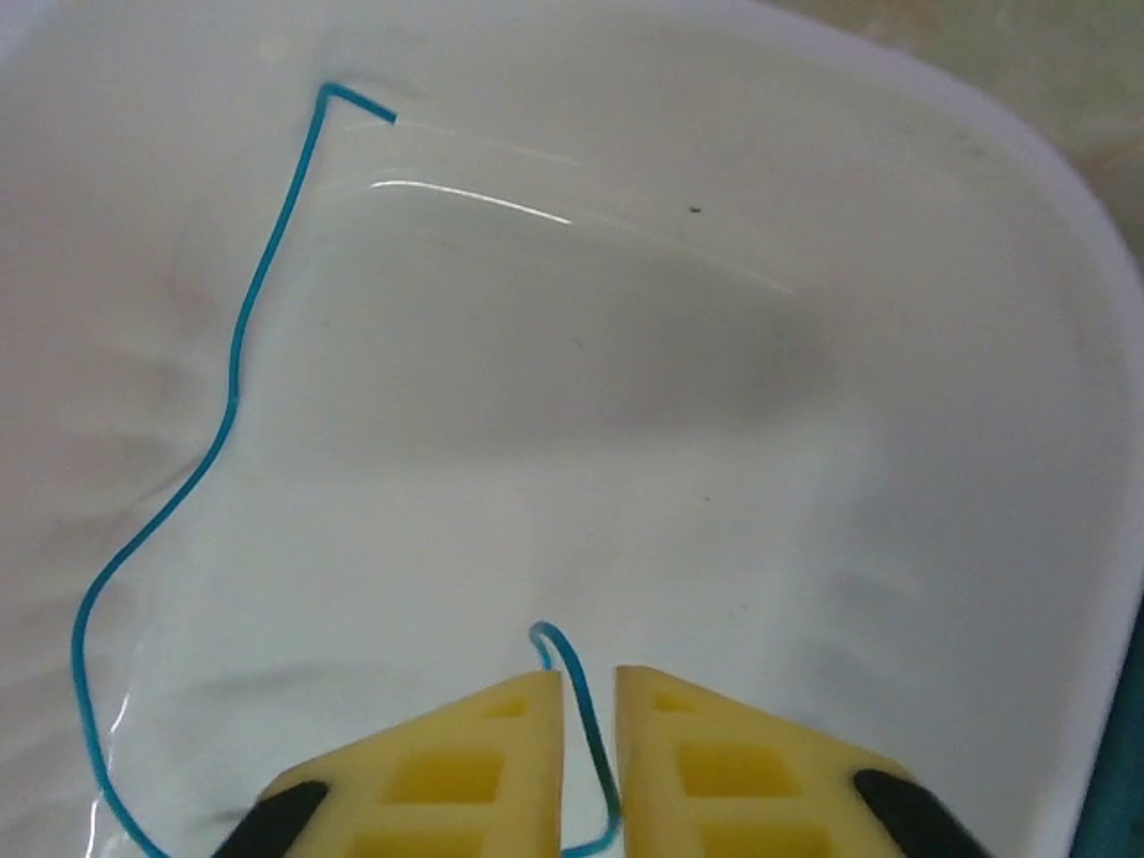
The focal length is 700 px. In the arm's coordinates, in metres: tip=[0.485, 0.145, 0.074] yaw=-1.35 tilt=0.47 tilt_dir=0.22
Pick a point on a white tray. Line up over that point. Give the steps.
White tray: pixel (860, 231)
Going straight down, the gripper lands at: (588, 612)
Gap right in the image ≈ 0.047 m
Gap up in the image ≈ 0.069 m
Image right, in the arm's axes = (cos(yaw), sin(yaw)) = (cos(-1.35), sin(-1.35)) = (0.219, -0.976)
Image up, in the arm's axes = (-sin(yaw), cos(yaw)) = (0.976, 0.219)
Move = gap right · image right + gap up · image up = 0.047 · (0.219, -0.976) + 0.069 · (0.976, 0.219) = (0.078, -0.031) m
Target = tip + move = (0.485, 0.145) + (0.078, -0.031) = (0.563, 0.114) m
Length of the move = √(0.078² + (-0.031)²) = 0.084 m
Lined up already (within 0.02 m)? 0.084 ≥ 0.02, so no
